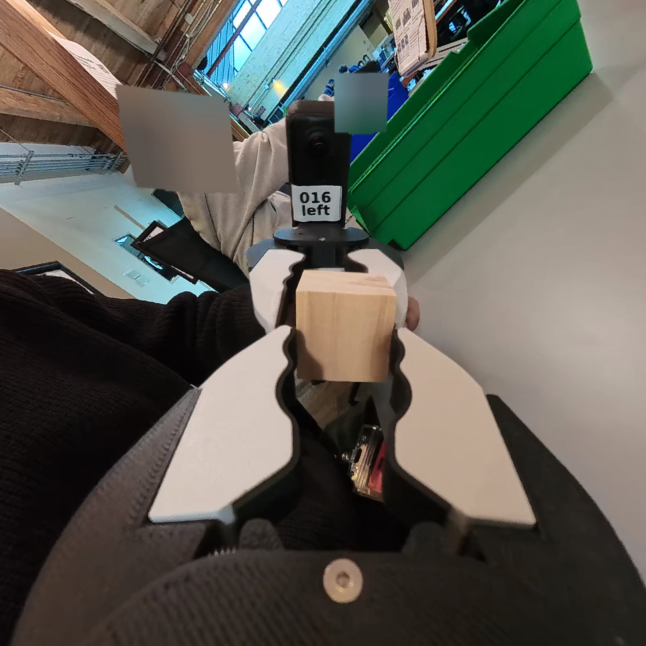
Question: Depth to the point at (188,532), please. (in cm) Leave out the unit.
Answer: 5.9

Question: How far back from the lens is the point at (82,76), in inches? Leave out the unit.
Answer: 65.3

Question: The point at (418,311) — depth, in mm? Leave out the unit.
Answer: 302

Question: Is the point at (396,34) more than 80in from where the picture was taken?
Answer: No.

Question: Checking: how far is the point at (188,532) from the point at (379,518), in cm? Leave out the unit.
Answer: 23.0

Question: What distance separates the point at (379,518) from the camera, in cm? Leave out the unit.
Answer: 24.6

